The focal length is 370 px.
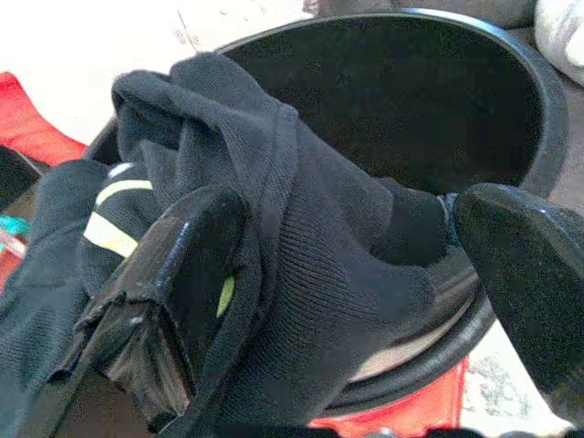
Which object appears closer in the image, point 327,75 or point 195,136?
point 195,136

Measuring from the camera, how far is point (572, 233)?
0.07 m

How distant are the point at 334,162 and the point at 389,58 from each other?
25.6 cm

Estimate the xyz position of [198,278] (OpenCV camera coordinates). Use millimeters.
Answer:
(-18, 13, 73)

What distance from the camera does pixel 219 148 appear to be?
0.370 feet

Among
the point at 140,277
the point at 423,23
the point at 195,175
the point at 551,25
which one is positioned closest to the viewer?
the point at 140,277

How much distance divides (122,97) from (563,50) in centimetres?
67.7

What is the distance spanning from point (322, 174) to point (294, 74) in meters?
0.28

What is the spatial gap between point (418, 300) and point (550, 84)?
0.528ft

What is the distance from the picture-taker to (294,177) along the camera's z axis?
113 mm

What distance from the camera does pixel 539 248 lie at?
0.07m

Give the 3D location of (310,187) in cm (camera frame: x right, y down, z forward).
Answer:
(0.6, -0.8, 11.1)

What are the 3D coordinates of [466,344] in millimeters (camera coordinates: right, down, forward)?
(82, 61, 171)

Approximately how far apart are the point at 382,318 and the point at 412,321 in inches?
0.45

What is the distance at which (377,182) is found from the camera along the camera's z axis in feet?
0.51

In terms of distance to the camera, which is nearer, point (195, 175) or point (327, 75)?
point (195, 175)

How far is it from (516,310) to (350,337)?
47 mm

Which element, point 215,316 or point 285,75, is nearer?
point 215,316

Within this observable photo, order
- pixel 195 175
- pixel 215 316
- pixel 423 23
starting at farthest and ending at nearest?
1. pixel 423 23
2. pixel 195 175
3. pixel 215 316

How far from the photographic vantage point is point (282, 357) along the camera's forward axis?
0.322ft

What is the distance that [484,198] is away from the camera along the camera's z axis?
0.292ft

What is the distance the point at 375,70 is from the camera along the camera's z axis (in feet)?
1.13

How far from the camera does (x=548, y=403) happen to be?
0.229 ft
